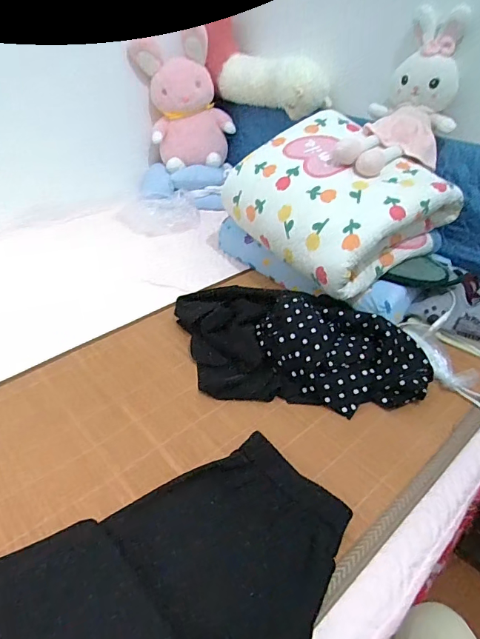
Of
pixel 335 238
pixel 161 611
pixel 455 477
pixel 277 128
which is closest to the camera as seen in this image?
pixel 161 611

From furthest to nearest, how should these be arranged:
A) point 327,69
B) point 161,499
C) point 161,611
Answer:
point 327,69, point 161,499, point 161,611

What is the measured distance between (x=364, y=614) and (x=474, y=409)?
0.378 meters

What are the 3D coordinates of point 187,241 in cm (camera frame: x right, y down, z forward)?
(-13.9, -20.5, 116.8)

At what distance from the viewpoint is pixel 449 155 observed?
3.185 feet

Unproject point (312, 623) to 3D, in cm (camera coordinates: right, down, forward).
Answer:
(7.8, 32.3, 47.6)

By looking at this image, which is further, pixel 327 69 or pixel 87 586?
pixel 327 69

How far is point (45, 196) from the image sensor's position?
3.879 feet

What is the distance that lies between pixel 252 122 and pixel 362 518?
3.641 feet

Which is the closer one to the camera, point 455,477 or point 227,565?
point 227,565

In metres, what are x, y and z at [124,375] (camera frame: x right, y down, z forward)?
(-0.199, 0.096, 0.770)

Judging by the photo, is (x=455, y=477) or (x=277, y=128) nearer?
(x=455, y=477)

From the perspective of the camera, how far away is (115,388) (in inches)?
29.38

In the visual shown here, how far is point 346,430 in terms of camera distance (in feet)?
2.291

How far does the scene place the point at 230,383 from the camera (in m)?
0.775

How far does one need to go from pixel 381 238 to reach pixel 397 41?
0.510 meters

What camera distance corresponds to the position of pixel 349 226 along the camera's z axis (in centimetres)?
79.0

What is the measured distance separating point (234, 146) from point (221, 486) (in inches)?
43.33

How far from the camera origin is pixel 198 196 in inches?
51.00

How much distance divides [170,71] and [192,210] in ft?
1.298

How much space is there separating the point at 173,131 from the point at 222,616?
1.228m

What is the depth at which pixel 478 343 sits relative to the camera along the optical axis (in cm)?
82.8

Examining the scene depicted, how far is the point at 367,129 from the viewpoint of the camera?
95.6cm
